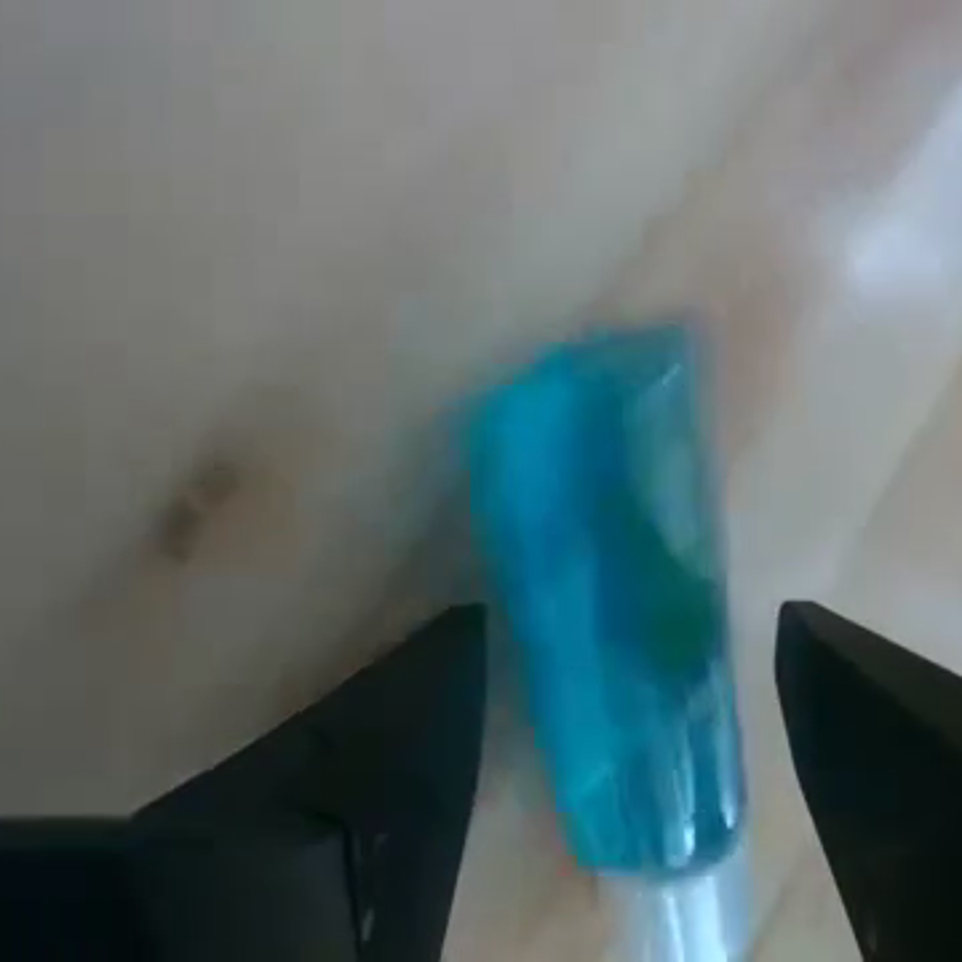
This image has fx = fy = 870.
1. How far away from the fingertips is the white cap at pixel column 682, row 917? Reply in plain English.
It's 7.4 cm.
